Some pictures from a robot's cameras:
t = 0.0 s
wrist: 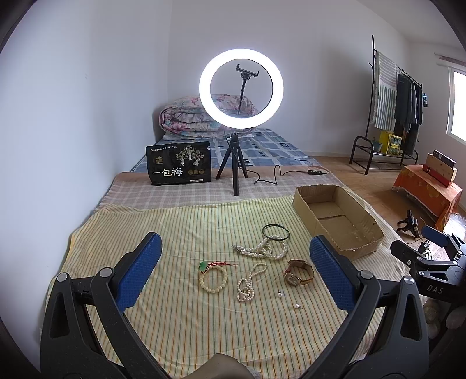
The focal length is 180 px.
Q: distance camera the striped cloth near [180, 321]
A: Approximately 227 mm.
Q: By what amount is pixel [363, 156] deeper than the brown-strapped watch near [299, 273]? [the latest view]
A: Approximately 1686 mm.
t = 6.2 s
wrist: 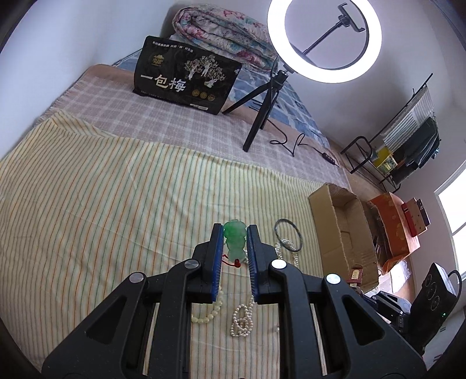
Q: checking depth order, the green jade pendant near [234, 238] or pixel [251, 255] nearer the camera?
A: Pixel [251, 255].
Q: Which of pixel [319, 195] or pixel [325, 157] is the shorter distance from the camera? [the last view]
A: Pixel [319, 195].
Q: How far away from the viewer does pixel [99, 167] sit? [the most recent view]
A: Approximately 213 mm.
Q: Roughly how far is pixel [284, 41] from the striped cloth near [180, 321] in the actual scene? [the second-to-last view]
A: Approximately 2145 mm.
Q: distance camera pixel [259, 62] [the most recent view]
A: Approximately 918 mm.
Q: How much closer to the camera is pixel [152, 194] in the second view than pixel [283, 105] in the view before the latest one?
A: 1485 mm.
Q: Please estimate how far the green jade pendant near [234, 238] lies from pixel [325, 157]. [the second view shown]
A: Approximately 629 mm.
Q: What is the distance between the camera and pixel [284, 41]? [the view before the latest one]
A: Approximately 1379 mm.
